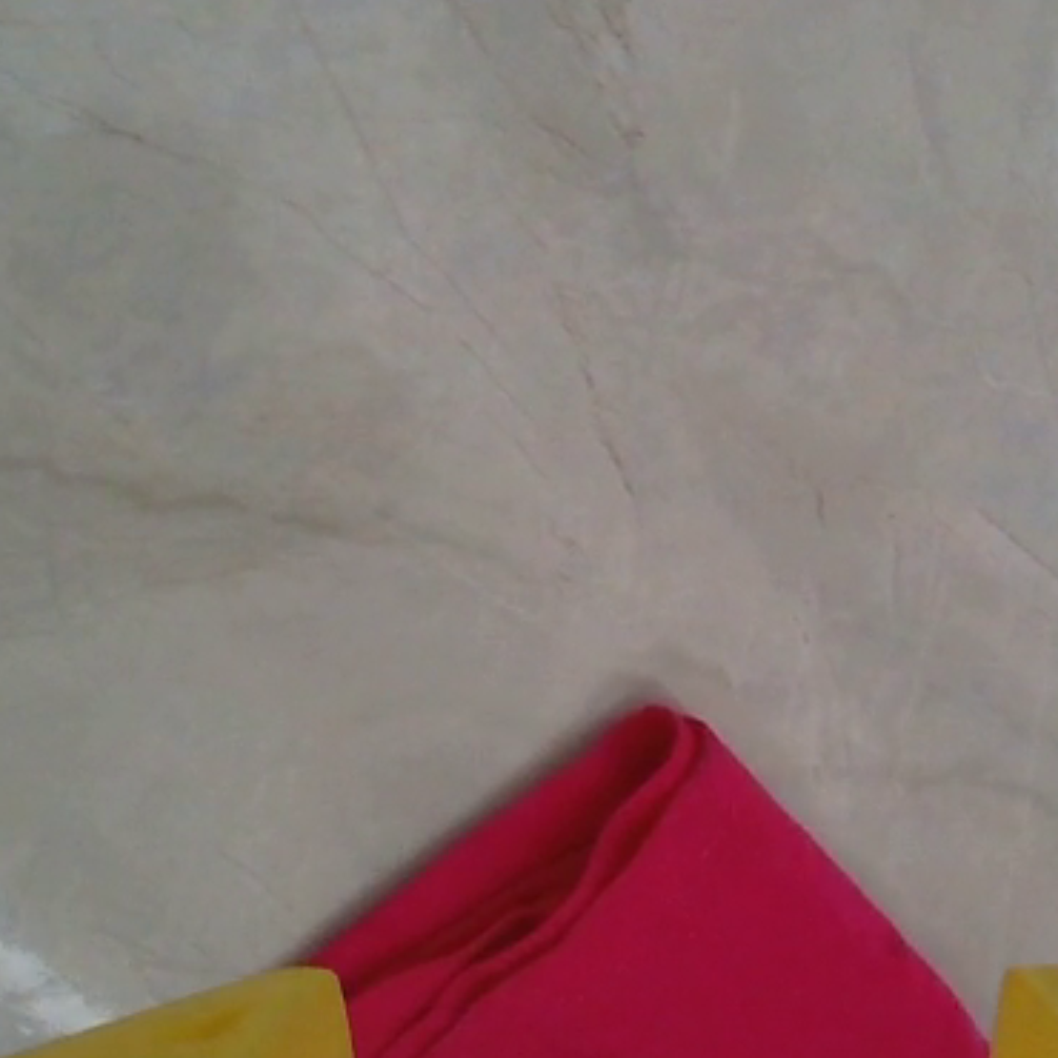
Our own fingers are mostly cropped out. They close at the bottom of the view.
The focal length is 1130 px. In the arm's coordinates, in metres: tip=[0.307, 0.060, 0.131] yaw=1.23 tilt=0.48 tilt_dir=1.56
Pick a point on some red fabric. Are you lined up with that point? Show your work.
Red fabric: at (656, 1053)
Going straight down, the gripper lands at: (367, 632)
Offset right in the picture ≈ 0.050 m
Offset up in the picture ≈ -0.098 m
Picture right, in the arm's axes = (cos(yaw), sin(yaw)) = (cos(1.23), sin(1.23)) = (0.334, 0.942)
Picture up, in the arm's axes = (-sin(yaw), cos(yaw)) = (-0.942, 0.334)
Move = offset right × picture right + offset up × picture up = 0.050 × (0.334, 0.942) + (-0.098) × (-0.942, 0.334) = (0.109, 0.014) m
Goal = tip + move = (0.307, 0.060) + (0.109, 0.014) = (0.416, 0.074) m
Length of the move = √(0.109² + 0.014²) = 0.110 m
Lined up (within 0.02 m)? 0.110 ≥ 0.02, so no
